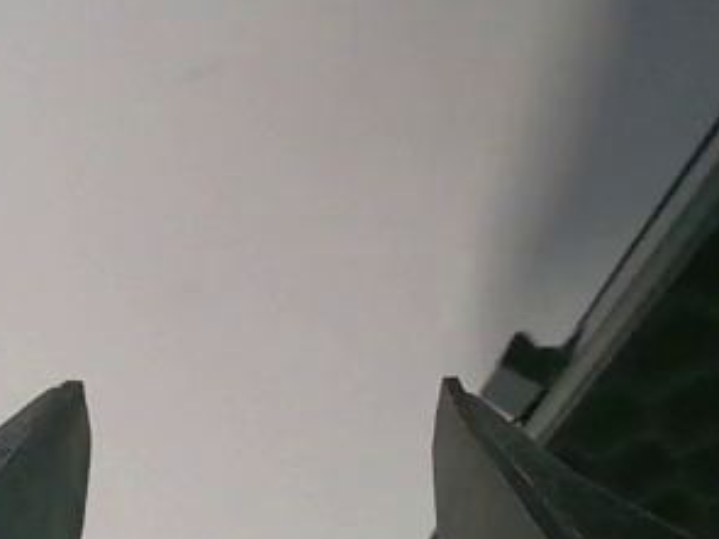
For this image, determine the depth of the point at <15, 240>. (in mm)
308 millimetres.
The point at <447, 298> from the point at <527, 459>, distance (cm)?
26.7 centimetres.
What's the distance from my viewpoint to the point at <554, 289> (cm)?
39.7 centimetres.
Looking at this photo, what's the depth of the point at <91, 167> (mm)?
307 millimetres.
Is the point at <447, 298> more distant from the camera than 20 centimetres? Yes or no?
Yes.
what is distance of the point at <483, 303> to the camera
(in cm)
38.8 centimetres.
